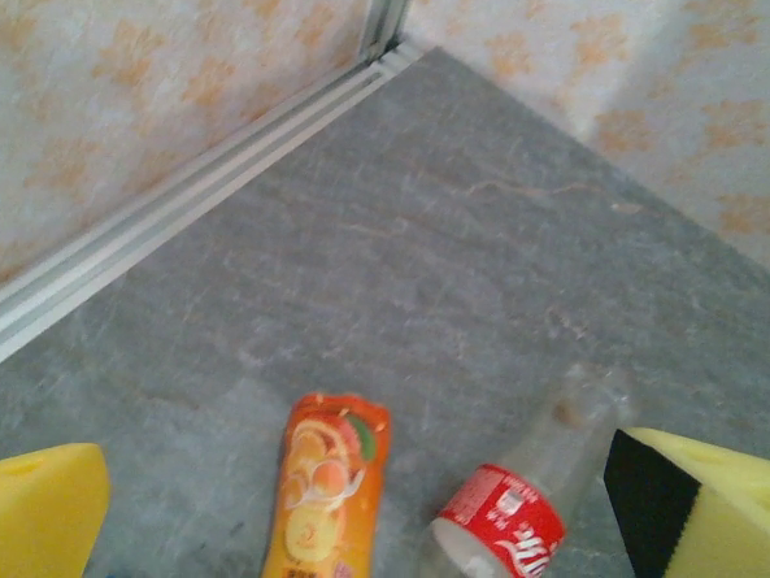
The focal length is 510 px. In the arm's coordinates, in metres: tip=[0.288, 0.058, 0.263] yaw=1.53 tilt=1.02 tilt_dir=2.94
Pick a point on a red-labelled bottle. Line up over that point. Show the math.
Red-labelled bottle: pixel (504, 520)
Spot straight below the gripper: (256, 541)
Offset right in the picture ~ 0.132 m
Offset up in the picture ~ 0.008 m
Picture right, in the arm's axes = (cos(yaw), sin(yaw)) = (cos(1.53), sin(1.53)) = (0.041, 0.999)
Picture up, in the arm's axes = (-sin(yaw), cos(yaw)) = (-0.999, 0.041)
Move = offset right * picture right + offset up * picture up = 0.132 * (0.041, 0.999) + 0.008 * (-0.999, 0.041) = (-0.003, 0.132) m
Target = tip + move = (0.288, 0.058) + (-0.003, 0.132) = (0.285, 0.190) m
Distance to move = sqrt((-0.003)**2 + 0.132**2) = 0.132 m
Lined up already (within 0.02 m)? 0.132 >= 0.02, so no
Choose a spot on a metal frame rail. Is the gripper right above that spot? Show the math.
Metal frame rail: pixel (161, 227)
Spot straight below the gripper: (256, 541)
Offset right in the picture ~ -0.094 m
Offset up in the picture ~ 0.217 m
Picture right, in the arm's axes = (cos(yaw), sin(yaw)) = (cos(1.53), sin(1.53)) = (0.041, 0.999)
Picture up, in the arm's axes = (-sin(yaw), cos(yaw)) = (-0.999, 0.041)
Move = offset right * picture right + offset up * picture up = -0.094 * (0.041, 0.999) + 0.217 * (-0.999, 0.041) = (-0.221, -0.085) m
Target = tip + move = (0.288, 0.058) + (-0.221, -0.085) = (0.067, -0.027) m
Distance to move = sqrt((-0.221)**2 + (-0.085)**2) = 0.237 m
Lined up (within 0.02 m)? 0.237 >= 0.02, so no
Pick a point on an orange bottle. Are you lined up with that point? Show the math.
Orange bottle: pixel (326, 481)
Spot straight below the gripper: (256, 541)
Offset right in the picture ~ 0.031 m
Offset up in the picture ~ 0.025 m
Picture right, in the arm's axes = (cos(yaw), sin(yaw)) = (cos(1.53), sin(1.53)) = (0.041, 0.999)
Picture up, in the arm's axes = (-sin(yaw), cos(yaw)) = (-0.999, 0.041)
Move = offset right * picture right + offset up * picture up = 0.031 * (0.041, 0.999) + 0.025 * (-0.999, 0.041) = (-0.024, 0.032) m
Target = tip + move = (0.288, 0.058) + (-0.024, 0.032) = (0.264, 0.090) m
Distance to move = sqrt((-0.024)**2 + 0.032**2) = 0.040 m
Lined up (within 0.02 m)? 0.040 >= 0.02, so no
